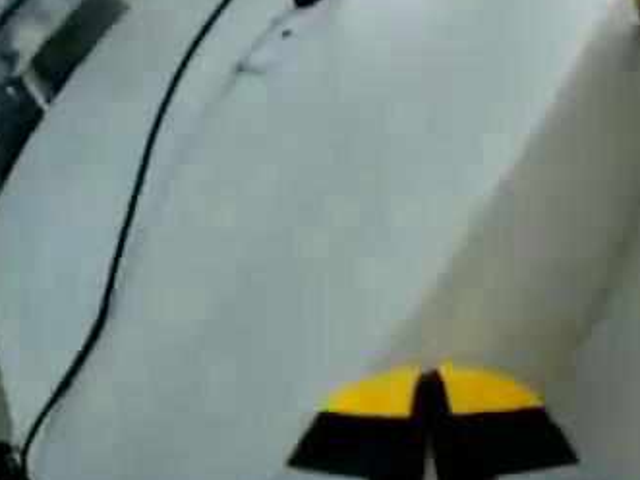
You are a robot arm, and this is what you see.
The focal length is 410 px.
Compare the depth of the point at 468,88 and the point at 374,395; which is closer to the camera? Reply in plain English.
Looks like the point at 374,395.

From the camera's point of view, is the point at 109,66 more than 80 cm away? Answer yes or no.
No.

From where this photo was taken, how far away is the point at 606,351? Reply in plain English.
Somewhere near 11.8 cm.

I need the actual distance from the point at 109,66 to the point at 347,233, not the on-screen one. Reply in plain English.
Looks like 54.1 cm.

Determine whether the point at 281,128 is positioned farther from the camera than the point at 347,233. Answer yes or no.
Yes.

The point at 252,37 closer than 20 cm to the lens? Answer yes or no.
No.

Please compute the straight-line distance between the point at 606,351 and the point at 374,395. Reply in plain English.
roughly 9.3 cm

